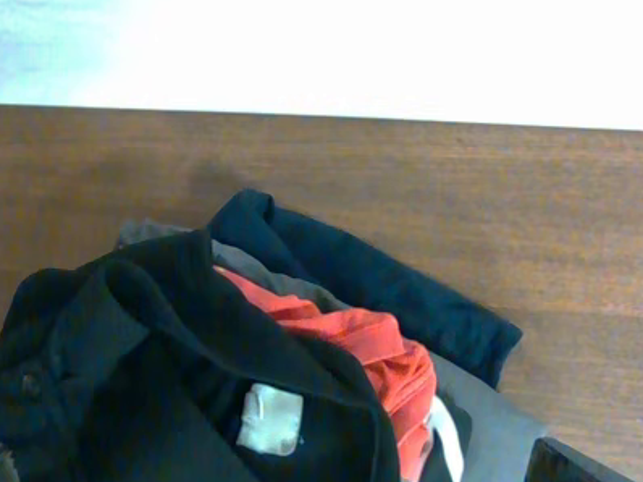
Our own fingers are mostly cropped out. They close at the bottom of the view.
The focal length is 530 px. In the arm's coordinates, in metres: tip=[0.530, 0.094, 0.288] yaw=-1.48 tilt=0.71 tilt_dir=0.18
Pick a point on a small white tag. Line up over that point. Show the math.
Small white tag: at (272, 406)
Going straight down, the gripper lands at: (298, 438)
Offset right in the image: about -0.012 m
Offset up in the image: about 0.013 m
Image right, in the arm's axes = (cos(yaw), sin(yaw)) = (cos(-1.48), sin(-1.48)) = (0.091, -0.996)
Image up, in the arm's axes = (-sin(yaw), cos(yaw)) = (0.996, 0.091)
Move = offset right * image right + offset up * image up = -0.012 * (0.091, -0.996) + 0.013 * (0.996, 0.091) = (0.012, 0.013) m
New position = tip + move = (0.530, 0.094) + (0.012, 0.013) = (0.542, 0.107) m
Distance to move = sqrt(0.012^2 + 0.013^2) = 0.018 m
Lined up before the move (within 0.02 m)? 0.018 < 0.02, so yes
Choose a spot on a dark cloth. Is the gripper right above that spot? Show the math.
Dark cloth: at (304, 249)
Going straight down, the gripper lands at: (298, 438)
Offset right in the image: about 0.000 m
Offset up in the image: about 0.130 m
Image right, in the arm's axes = (cos(yaw), sin(yaw)) = (cos(-1.48), sin(-1.48)) = (0.091, -0.996)
Image up, in the arm's axes = (-sin(yaw), cos(yaw)) = (0.996, 0.091)
Move = offset right * image right + offset up * image up = 0.000 * (0.091, -0.996) + 0.130 * (0.996, 0.091) = (0.129, 0.012) m
New position = tip + move = (0.530, 0.094) + (0.129, 0.012) = (0.659, 0.106) m
Distance to move = sqrt(0.129^2 + 0.012^2) = 0.130 m
Lined up (within 0.02 m)? 0.130 >= 0.02, so no
